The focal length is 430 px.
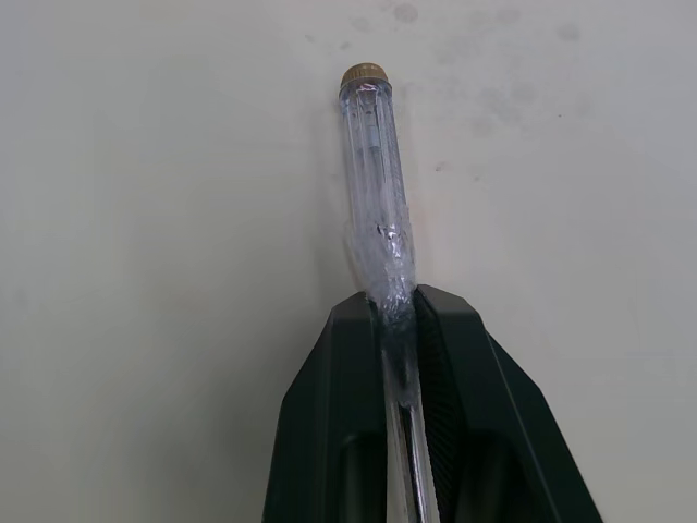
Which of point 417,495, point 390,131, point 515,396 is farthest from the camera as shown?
point 390,131

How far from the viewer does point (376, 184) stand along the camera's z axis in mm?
104

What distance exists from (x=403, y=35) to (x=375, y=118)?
40 millimetres

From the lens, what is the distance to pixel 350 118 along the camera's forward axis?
11.1 cm

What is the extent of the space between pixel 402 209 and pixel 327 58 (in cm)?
5.5

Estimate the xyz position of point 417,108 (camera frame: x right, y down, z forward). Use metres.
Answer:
(0.019, -0.044, 0.122)

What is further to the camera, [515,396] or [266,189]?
[266,189]

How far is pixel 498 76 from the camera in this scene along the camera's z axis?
0.414 ft

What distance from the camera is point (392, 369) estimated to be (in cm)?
8.8

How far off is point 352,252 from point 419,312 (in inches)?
1.10

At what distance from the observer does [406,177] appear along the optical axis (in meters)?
0.115

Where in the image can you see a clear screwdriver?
(374, 186)

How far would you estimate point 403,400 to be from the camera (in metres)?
0.089

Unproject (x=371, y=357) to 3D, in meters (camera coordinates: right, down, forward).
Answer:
(0.003, 0.015, 0.066)

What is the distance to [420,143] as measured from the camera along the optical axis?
0.118 metres

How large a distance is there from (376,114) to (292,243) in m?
0.039

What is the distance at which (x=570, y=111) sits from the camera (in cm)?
12.4
